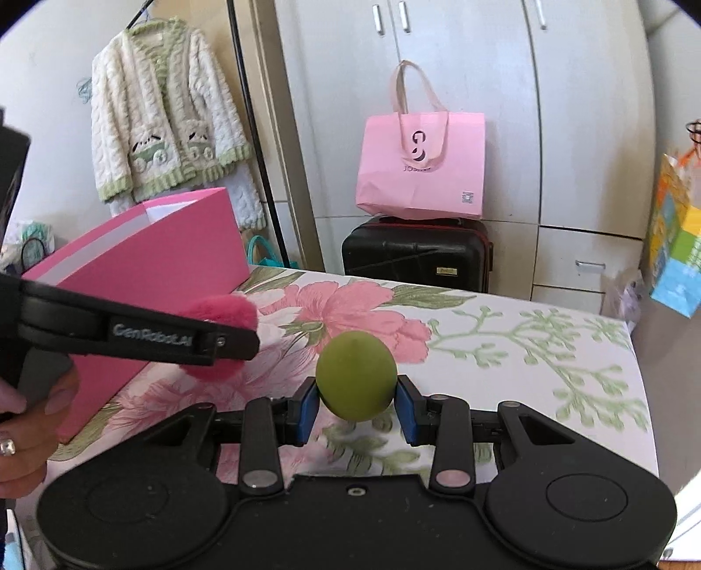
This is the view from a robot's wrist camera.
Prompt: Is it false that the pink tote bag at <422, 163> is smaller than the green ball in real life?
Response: Yes

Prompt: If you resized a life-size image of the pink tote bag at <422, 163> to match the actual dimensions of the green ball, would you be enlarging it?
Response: No

